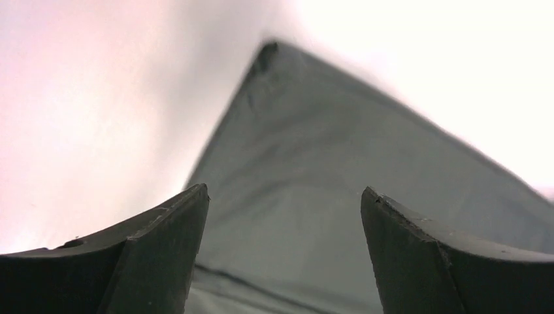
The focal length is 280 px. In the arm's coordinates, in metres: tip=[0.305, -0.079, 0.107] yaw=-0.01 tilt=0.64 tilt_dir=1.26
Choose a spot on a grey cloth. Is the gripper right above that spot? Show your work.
Grey cloth: pixel (316, 139)
Spot straight below the gripper: (258, 152)
Error right in the picture ≈ 0.050 m
Error up in the picture ≈ 0.008 m
Picture right, in the arm's axes = (cos(yaw), sin(yaw)) = (cos(-0.01), sin(-0.01)) = (1.000, -0.010)
Picture up, in the arm's axes = (-sin(yaw), cos(yaw)) = (0.010, 1.000)
Move = error right × picture right + error up × picture up = 0.050 × (1.000, -0.010) + 0.008 × (0.010, 1.000) = (0.050, 0.007) m
New position = tip + move = (0.305, -0.079) + (0.050, 0.007) = (0.355, -0.072) m
Length of the move = √(0.050² + 0.007²) = 0.050 m
Lined up (within 0.02 m)? 0.050 ≥ 0.02, so no
